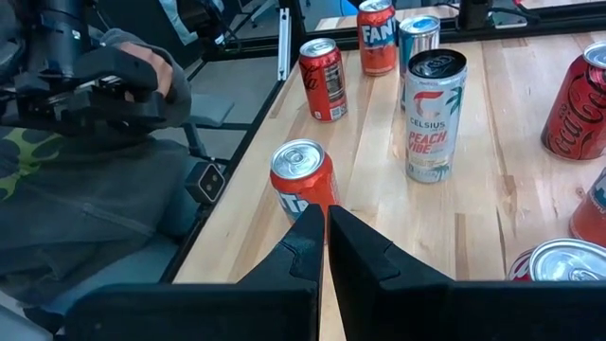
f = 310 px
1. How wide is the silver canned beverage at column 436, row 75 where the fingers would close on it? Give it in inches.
2.1 inches
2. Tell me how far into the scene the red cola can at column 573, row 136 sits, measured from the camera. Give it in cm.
34.6 centimetres
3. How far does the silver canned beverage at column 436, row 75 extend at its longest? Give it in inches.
6.2 inches
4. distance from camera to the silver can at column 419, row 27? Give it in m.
0.410 metres
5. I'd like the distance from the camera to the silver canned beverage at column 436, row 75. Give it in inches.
11.6 inches
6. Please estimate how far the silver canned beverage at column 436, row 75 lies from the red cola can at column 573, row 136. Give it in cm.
19.4 centimetres
